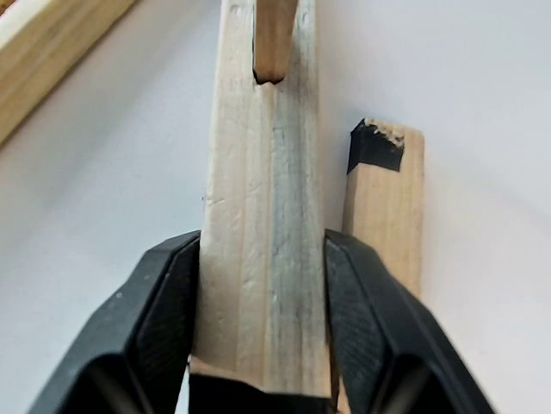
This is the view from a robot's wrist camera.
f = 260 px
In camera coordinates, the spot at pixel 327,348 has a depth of 3.0 inches.
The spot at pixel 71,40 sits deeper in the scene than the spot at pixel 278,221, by 1.1 inches.
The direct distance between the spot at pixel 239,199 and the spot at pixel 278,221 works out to 0.6 inches.
